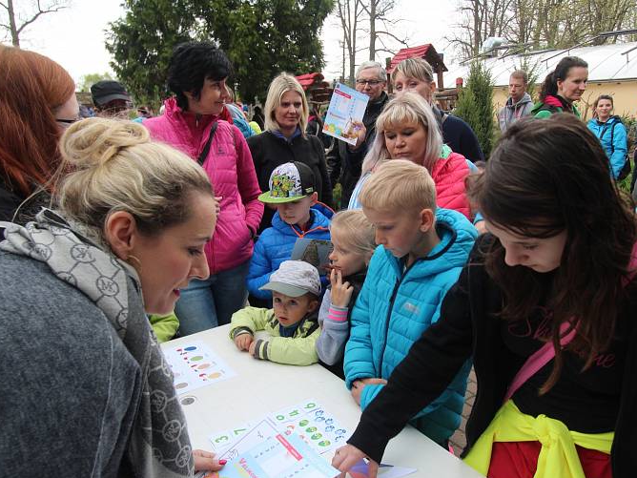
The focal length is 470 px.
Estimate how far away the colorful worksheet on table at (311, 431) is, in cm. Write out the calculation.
Edges: (285, 409), (343, 444)
True size ≈ 22.0 cm
Size in pixels = √((343 − 285)² + (444 − 409)²) = 68 px
Depth = focal length × true size / size in pixels = 470 × 22.0 / 68 = 152.1 cm
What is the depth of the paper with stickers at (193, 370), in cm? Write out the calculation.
Edges: (176, 392), (233, 372)
True size ≈ 24.5 cm
Size in pixels = √((233 − 176)² + (392 − 372)²) = 60 px
Depth = focal length × true size / size in pixels = 470 × 24.5 / 60 = 191.9 cm
